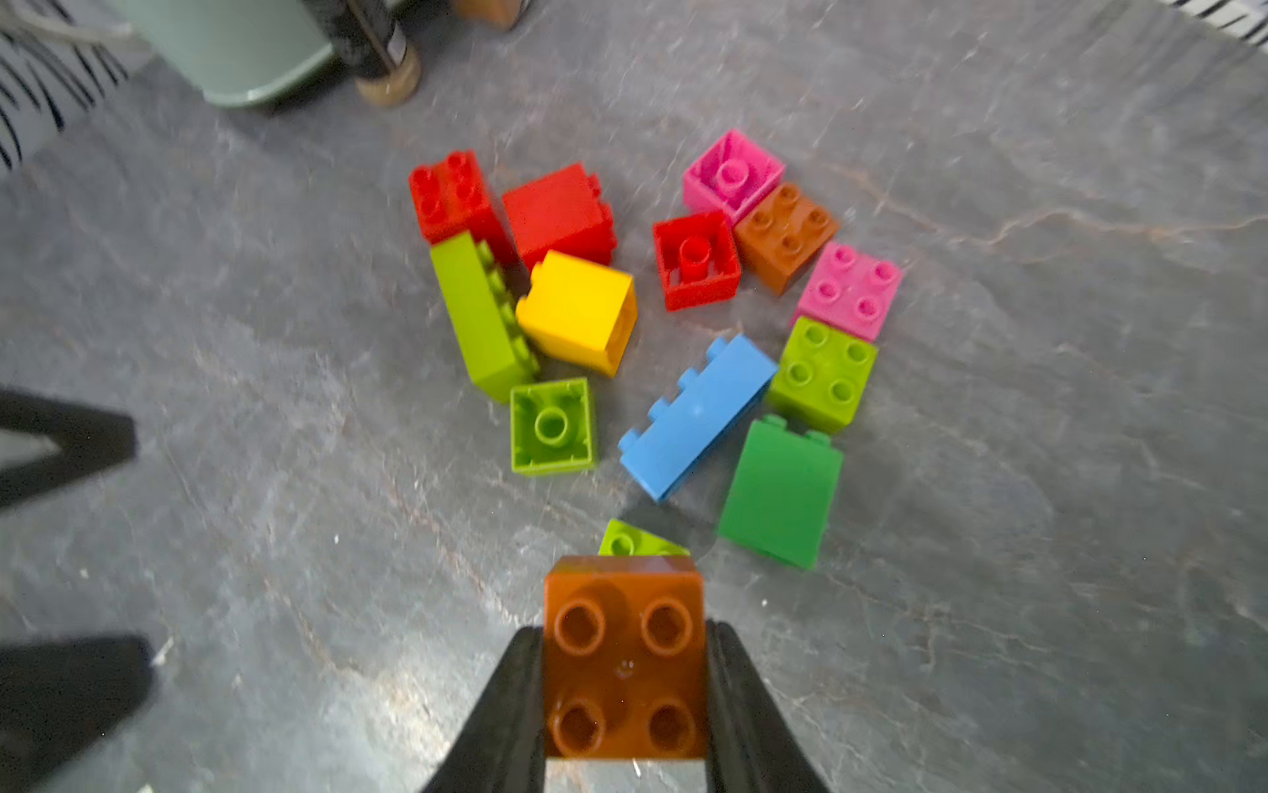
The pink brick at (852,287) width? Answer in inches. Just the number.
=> 1.3
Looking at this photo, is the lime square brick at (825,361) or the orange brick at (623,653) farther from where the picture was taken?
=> lime square brick
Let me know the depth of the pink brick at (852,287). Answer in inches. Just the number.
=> 7.1
